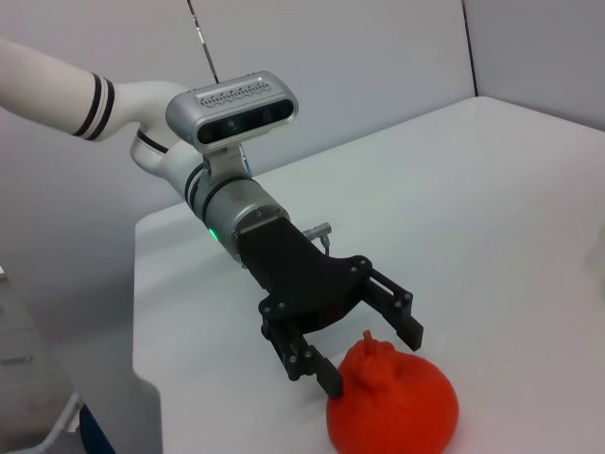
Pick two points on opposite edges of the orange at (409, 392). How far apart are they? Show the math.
Real size: about 7.2 cm
Edge pixels: (343, 392), (455, 392)
Apparent size = 455 - 343 = 112 px
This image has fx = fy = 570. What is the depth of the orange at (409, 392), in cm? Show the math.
Depth = focal length * real size / apparent size = 570 * 7.2 / 112 = 36.6 cm
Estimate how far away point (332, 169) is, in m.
0.836
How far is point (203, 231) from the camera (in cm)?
76.8
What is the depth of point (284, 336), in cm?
37.9
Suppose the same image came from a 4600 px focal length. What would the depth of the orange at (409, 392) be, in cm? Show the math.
Depth = focal length * real size / apparent size = 4600 * 7.2 / 112 = 295.7 cm
